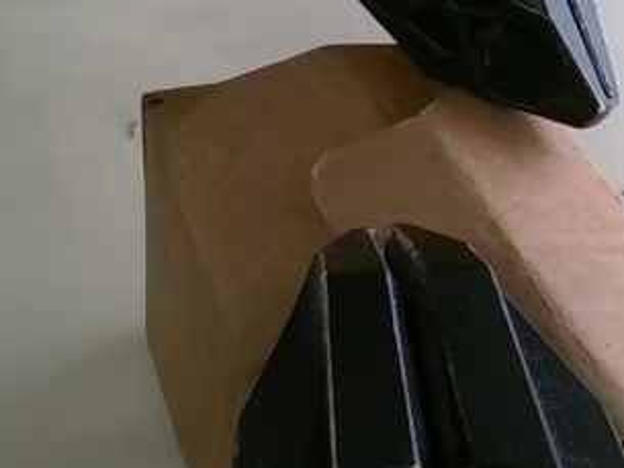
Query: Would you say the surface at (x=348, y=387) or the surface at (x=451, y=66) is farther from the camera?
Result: The surface at (x=451, y=66).
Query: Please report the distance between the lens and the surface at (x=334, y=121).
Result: Approximately 121 mm.
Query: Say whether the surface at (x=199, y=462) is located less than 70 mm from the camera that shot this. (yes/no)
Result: No.
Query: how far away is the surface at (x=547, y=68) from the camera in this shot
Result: Approximately 112 mm.
